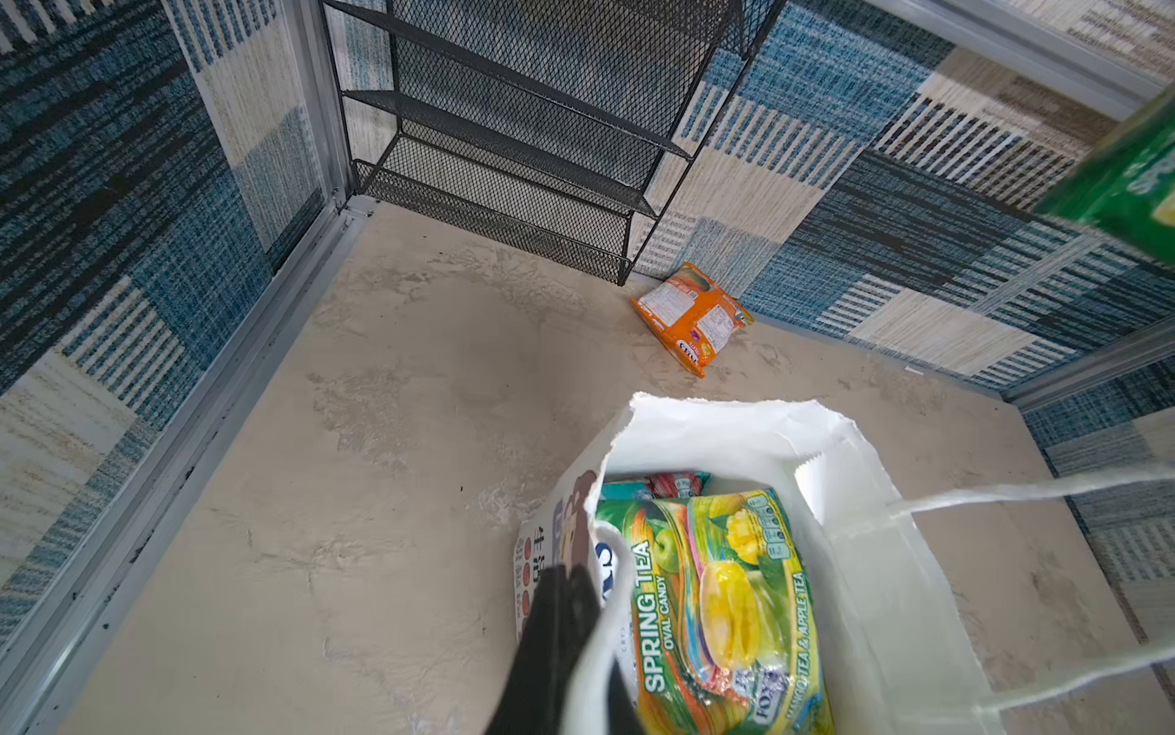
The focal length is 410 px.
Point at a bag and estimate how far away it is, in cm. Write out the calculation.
Location: (687, 310)
Opposite edges: (659, 285), (723, 346)
Size in pixels = √((723 − 659)² + (346 − 285)²) = 88 px
Real size ≈ 12.0 cm
Distance from the camera = focal length × real size / size in pixels = 410 × 12.0 / 88 = 55.9 cm
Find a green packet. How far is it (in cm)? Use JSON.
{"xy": [719, 659], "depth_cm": 23.1}
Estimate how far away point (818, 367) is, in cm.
64.0
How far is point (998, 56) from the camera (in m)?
0.360
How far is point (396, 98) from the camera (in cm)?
45.2
